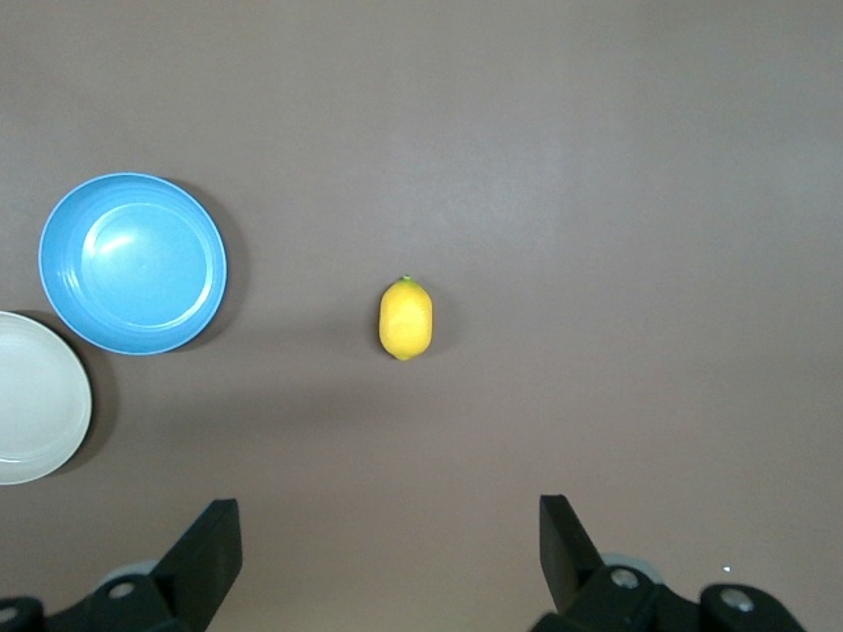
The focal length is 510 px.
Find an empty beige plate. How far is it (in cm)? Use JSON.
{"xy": [34, 394], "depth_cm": 57.3}
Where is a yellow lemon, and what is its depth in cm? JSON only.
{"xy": [405, 320], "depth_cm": 54.0}
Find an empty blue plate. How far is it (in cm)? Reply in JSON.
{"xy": [133, 265], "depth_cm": 56.7}
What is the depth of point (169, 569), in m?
0.11
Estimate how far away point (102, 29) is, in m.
0.54
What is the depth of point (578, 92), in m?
0.58
